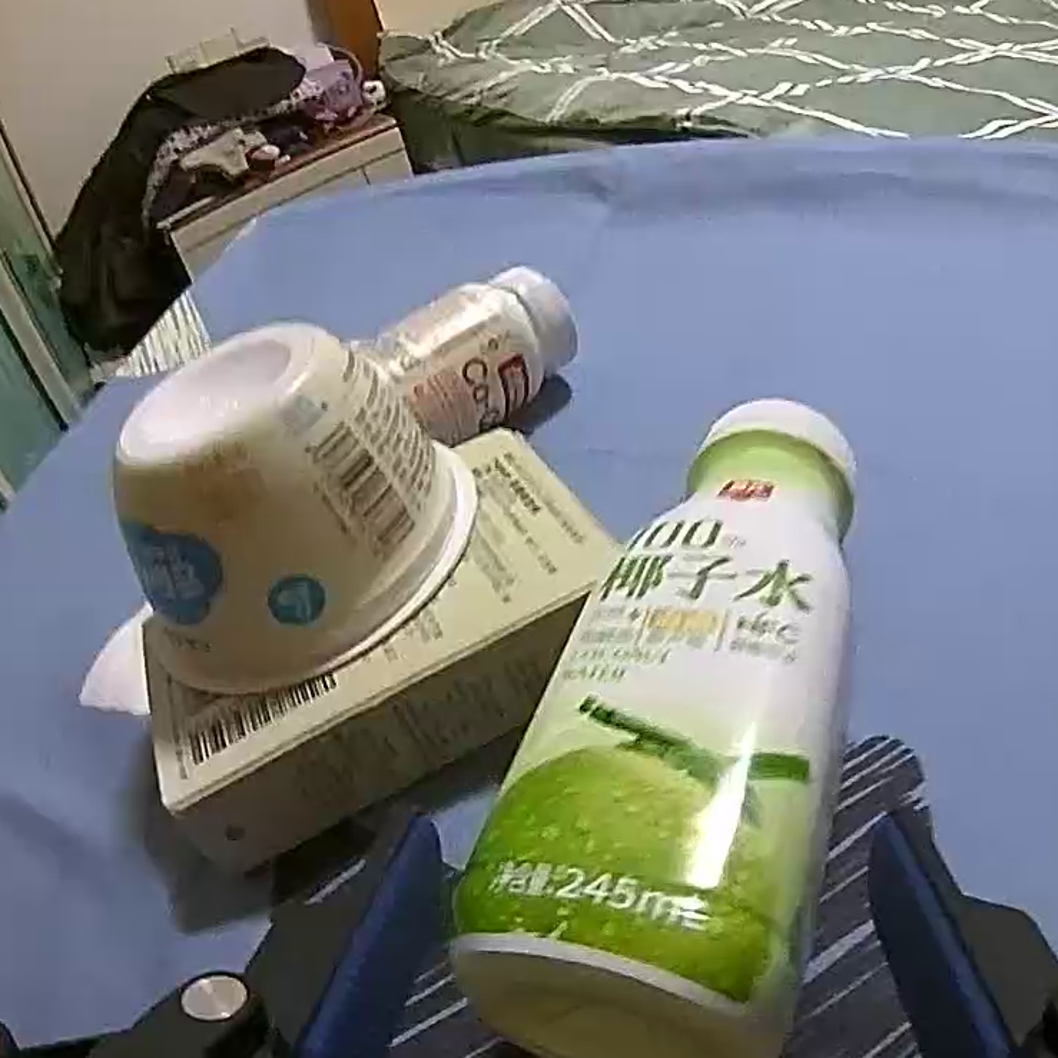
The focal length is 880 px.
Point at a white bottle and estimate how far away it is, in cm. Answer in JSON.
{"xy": [640, 884], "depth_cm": 11.3}
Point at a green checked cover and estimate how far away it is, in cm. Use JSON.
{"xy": [846, 37], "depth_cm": 137.7}
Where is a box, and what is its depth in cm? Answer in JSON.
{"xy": [258, 773], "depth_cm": 17.5}
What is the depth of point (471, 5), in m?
1.949
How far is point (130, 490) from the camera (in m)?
0.169
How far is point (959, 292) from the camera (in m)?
0.307
